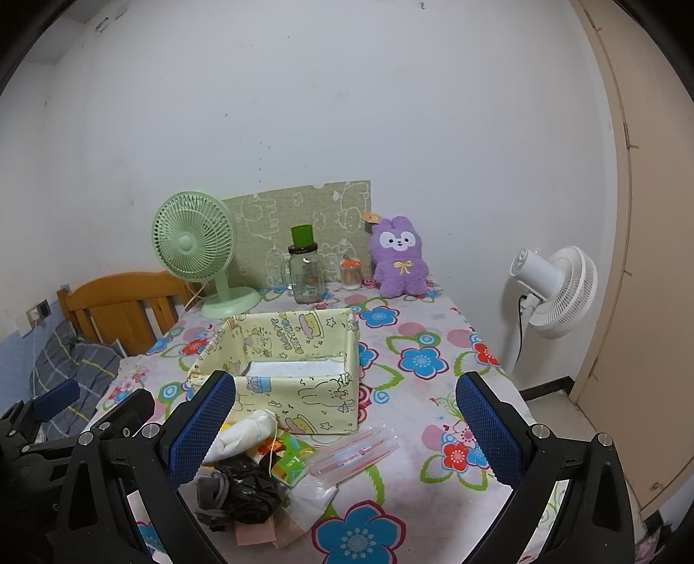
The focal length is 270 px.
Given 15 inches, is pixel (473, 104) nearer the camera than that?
no
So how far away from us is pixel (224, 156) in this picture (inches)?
25
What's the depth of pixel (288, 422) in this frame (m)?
0.29
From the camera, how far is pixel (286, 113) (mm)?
588
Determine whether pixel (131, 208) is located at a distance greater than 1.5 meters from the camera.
no
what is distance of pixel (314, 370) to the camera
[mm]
402
